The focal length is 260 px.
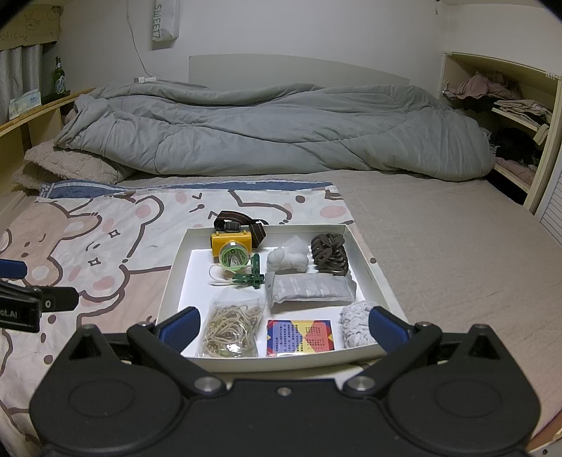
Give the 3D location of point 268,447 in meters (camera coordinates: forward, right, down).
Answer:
(0.037, -0.003, 0.037)

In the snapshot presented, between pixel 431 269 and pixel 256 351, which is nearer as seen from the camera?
pixel 256 351

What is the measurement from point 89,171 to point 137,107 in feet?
1.058

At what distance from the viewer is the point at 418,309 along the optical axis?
1.381 ft

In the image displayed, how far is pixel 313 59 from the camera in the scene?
1.054 metres

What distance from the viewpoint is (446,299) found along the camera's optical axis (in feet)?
1.431

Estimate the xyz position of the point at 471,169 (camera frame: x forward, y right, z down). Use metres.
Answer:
(0.889, 0.796, -0.321)

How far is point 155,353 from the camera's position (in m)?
0.065

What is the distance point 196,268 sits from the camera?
46.2cm

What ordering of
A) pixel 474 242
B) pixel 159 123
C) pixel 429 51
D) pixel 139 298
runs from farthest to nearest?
pixel 429 51
pixel 159 123
pixel 474 242
pixel 139 298

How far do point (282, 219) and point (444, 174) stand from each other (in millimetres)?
730

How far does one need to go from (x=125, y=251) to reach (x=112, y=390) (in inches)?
20.78

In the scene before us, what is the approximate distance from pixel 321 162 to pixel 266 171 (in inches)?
7.48

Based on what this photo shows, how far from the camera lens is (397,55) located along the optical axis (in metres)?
1.052

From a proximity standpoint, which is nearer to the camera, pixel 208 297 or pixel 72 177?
pixel 208 297

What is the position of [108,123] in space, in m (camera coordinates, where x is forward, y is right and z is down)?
(0.671, -0.608, -0.412)

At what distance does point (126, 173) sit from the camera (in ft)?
2.571

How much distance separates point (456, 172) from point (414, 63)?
74.8 cm

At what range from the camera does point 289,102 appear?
101.3cm

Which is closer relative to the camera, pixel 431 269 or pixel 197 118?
pixel 431 269

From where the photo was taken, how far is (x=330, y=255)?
1.492 feet

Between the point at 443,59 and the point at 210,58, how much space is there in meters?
1.310

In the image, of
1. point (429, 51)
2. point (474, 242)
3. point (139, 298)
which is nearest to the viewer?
point (139, 298)
